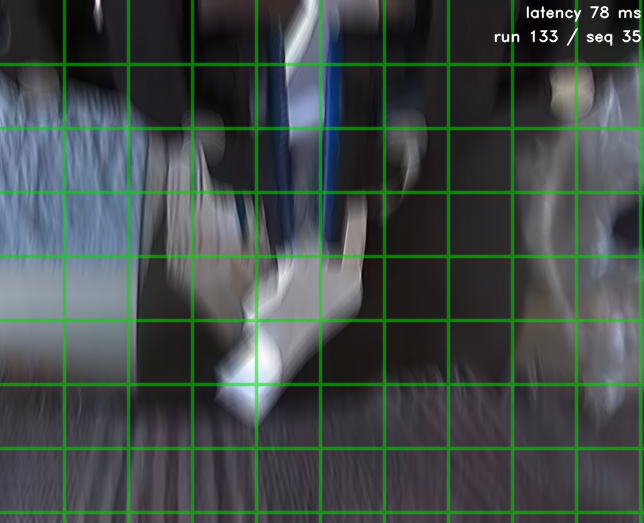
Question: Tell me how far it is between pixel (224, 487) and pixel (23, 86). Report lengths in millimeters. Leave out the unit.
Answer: 137

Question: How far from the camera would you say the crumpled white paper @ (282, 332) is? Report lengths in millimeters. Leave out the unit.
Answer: 139

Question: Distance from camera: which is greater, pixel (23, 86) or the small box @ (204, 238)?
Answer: small box @ (204, 238)

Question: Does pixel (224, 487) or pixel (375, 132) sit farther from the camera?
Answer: pixel (224, 487)

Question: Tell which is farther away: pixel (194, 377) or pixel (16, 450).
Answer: pixel (194, 377)

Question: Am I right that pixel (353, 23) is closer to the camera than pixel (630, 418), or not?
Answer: Yes

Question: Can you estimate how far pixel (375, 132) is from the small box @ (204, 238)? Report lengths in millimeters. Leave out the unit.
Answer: 197

